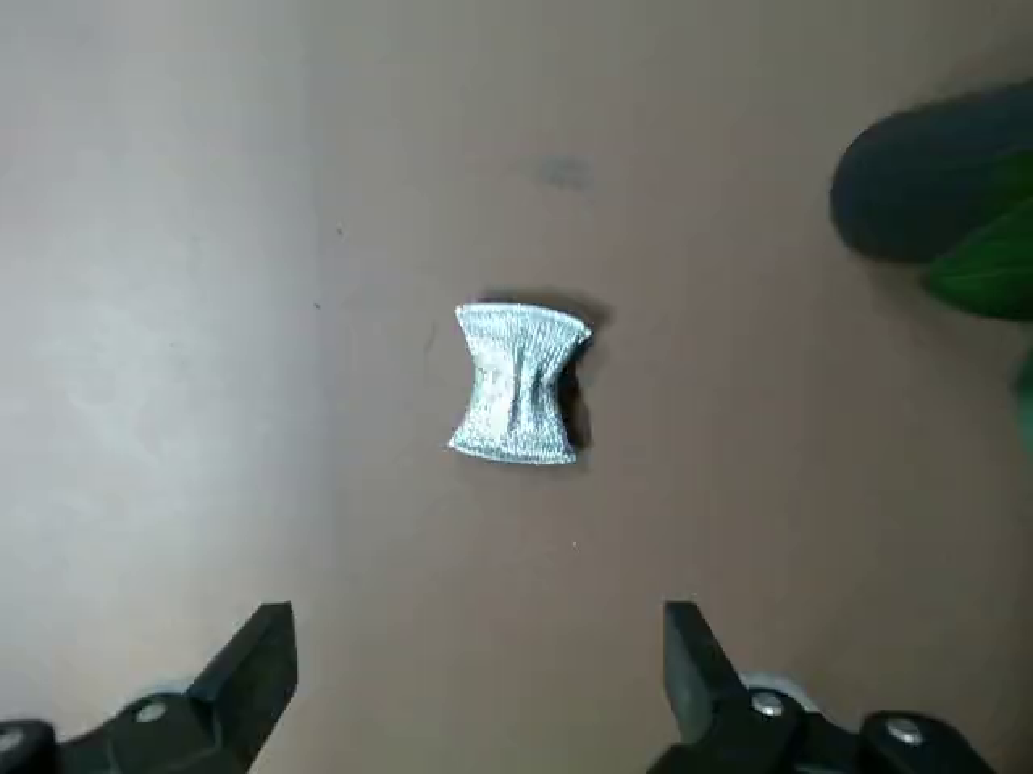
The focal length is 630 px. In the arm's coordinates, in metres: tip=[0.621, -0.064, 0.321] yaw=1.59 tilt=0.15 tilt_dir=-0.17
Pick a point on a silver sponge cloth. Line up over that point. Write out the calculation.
Silver sponge cloth: at (518, 386)
Spot straight below the gripper: (519, 359)
Offset right in the image ~ 0.000 m
Offset up in the image ~ -0.020 m
Image right, in the arm's axes = (cos(yaw), sin(yaw)) = (cos(1.59), sin(1.59)) = (-0.019, 1.000)
Image up, in the arm's axes = (-sin(yaw), cos(yaw)) = (-1.000, -0.019)
Move = offset right * image right + offset up * image up = 0.000 * (-0.019, 1.000) + (-0.020) * (-1.000, -0.019) = (0.020, 0.000) m
Goal = tip + move = (0.621, -0.064) + (0.020, 0.000) = (0.641, -0.064) m
Distance to move = sqrt(0.020**2 + 0.000**2) = 0.02000 m
Lined up to begin with (within 0.02 m)? 0.02000 >= 0.02, so no
